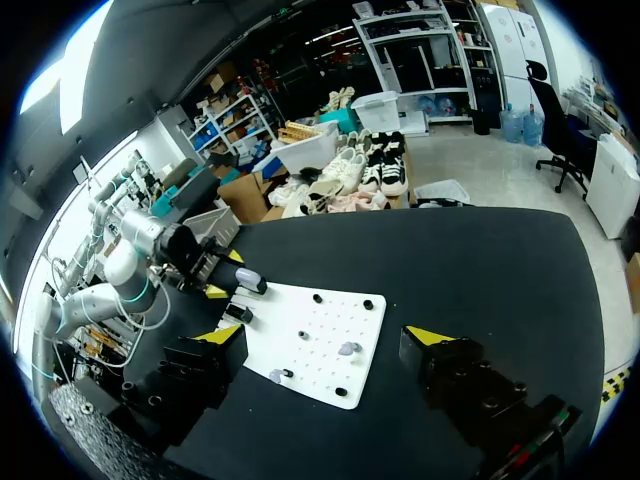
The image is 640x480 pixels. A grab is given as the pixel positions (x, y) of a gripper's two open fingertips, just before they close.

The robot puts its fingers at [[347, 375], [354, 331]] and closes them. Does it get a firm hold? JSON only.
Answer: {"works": true}

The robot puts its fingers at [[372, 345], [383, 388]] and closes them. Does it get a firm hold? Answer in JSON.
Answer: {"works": false, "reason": "misses"}

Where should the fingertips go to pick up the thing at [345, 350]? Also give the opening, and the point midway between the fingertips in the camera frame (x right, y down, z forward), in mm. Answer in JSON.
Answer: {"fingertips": [[340, 365], [362, 340]], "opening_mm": 41, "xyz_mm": [33, 125, 235]}

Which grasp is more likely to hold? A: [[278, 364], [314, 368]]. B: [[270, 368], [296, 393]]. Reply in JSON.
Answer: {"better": "B", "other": "slips"}

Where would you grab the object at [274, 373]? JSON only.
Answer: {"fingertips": [[267, 374], [301, 381]]}

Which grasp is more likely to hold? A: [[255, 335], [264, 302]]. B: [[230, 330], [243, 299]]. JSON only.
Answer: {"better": "B", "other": "slips"}

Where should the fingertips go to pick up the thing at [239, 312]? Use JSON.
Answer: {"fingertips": [[239, 335], [249, 300]]}

